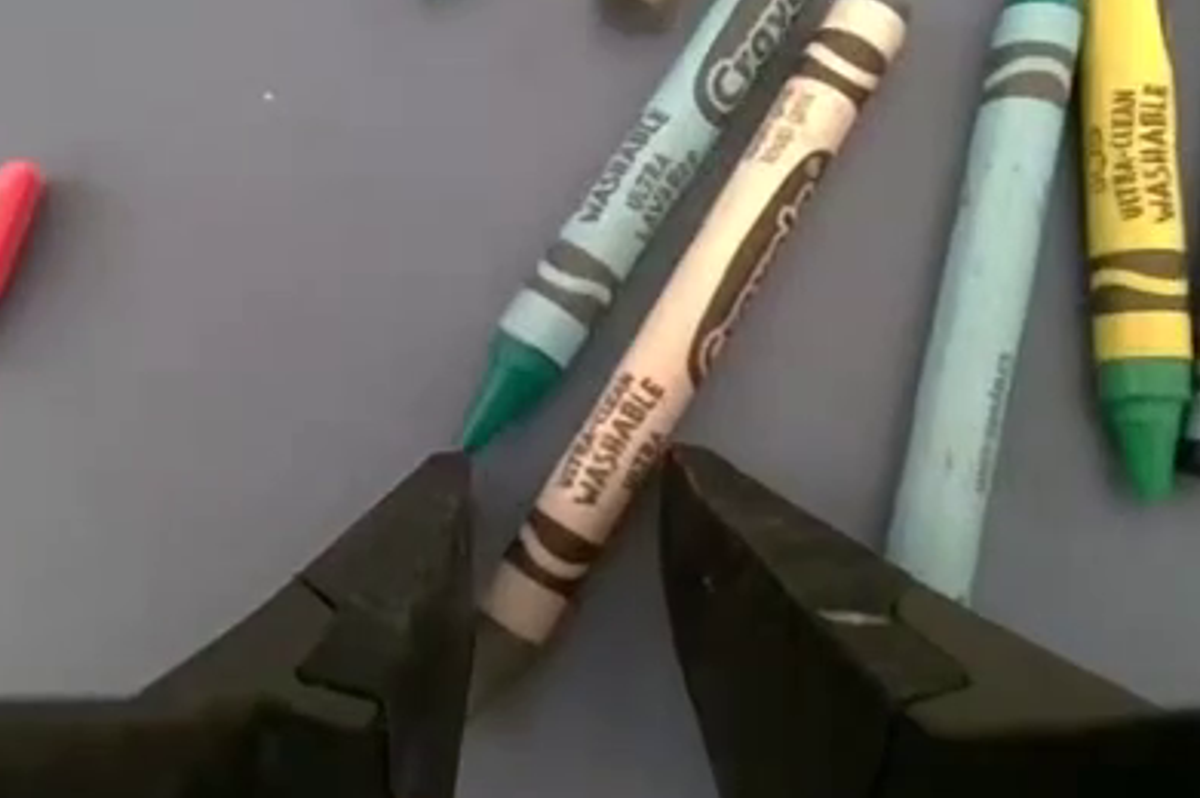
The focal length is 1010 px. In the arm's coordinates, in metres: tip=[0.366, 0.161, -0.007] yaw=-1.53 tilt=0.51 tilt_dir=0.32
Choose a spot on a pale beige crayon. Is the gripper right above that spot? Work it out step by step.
Pale beige crayon: at (698, 351)
Going straight down, the gripper lands at: (585, 497)
Gap right in the picture ≈ 0.013 m
Gap up in the picture ≈ 0.014 m
Picture right, in the arm's axes = (cos(yaw), sin(yaw)) = (cos(-1.53), sin(-1.53)) = (0.041, -0.999)
Picture up, in the arm's axes = (-sin(yaw), cos(yaw)) = (0.999, 0.041)
Move = gap right × picture right + gap up × picture up = 0.013 × (0.041, -0.999) + 0.014 × (0.999, 0.041) = (0.015, -0.012) m
Target = tip + move = (0.366, 0.161) + (0.015, -0.012) = (0.381, 0.149) m
Distance to move = √(0.015² + (-0.012)²) = 0.019 m
Lined up (within 0.02 m)? 0.019 < 0.02, so yes
